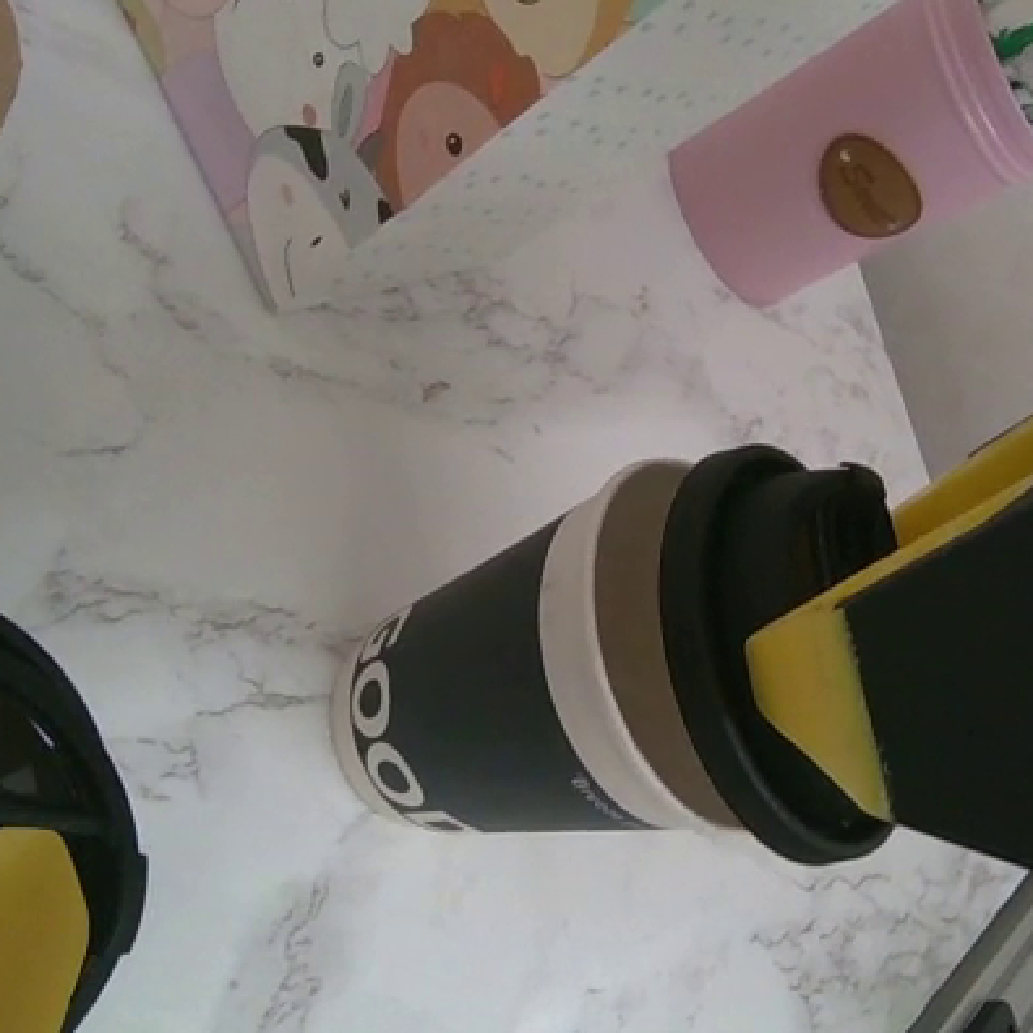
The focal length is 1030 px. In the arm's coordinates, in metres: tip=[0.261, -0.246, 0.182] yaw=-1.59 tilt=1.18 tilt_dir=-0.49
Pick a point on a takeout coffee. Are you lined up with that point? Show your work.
Takeout coffee: pixel (523, 697)
Spot straight below the gripper: (122, 950)
Gap right in the picture ≈ 0.070 m
Gap up in the picture ≈ 0.056 m
Picture right, in the arm's axes = (cos(yaw), sin(yaw)) = (cos(-1.59), sin(-1.59)) = (-0.019, -1.000)
Picture up, in the arm's axes = (-sin(yaw), cos(yaw)) = (1.000, -0.019)
Move = gap right × picture right + gap up × picture up = 0.070 × (-0.019, -1.000) + 0.056 × (1.000, -0.019) = (0.055, -0.071) m
Target = tip + move = (0.261, -0.246) + (0.055, -0.071) = (0.316, -0.317) m
Distance to move = √(0.055² + (-0.071)²) = 0.090 m
Lined up (within 0.02 m)? 0.090 ≥ 0.02, so no
